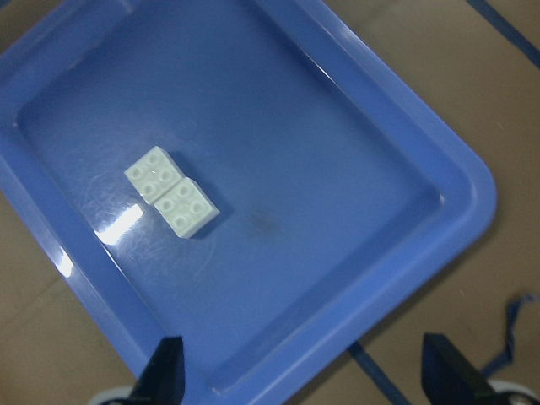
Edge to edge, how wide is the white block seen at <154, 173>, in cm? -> Something like 3.4 cm.
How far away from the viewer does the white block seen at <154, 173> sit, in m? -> 0.285 m or so.
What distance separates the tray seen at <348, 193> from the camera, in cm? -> 28.5 cm or so.
